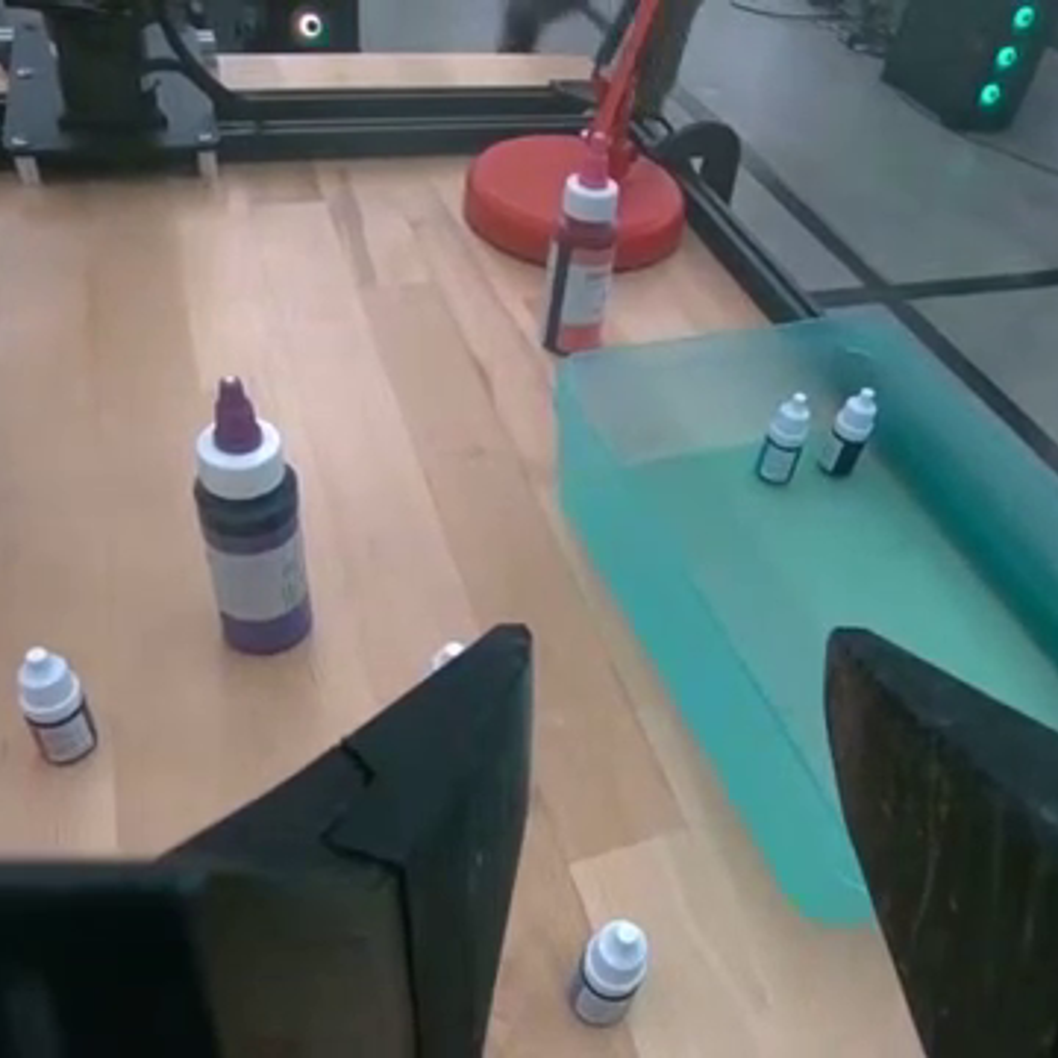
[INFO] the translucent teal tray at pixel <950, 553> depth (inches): 18
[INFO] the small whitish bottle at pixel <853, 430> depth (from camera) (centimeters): 47
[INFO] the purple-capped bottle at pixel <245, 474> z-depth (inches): 12
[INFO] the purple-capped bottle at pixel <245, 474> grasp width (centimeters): 3
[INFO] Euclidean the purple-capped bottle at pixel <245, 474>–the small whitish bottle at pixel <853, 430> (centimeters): 29
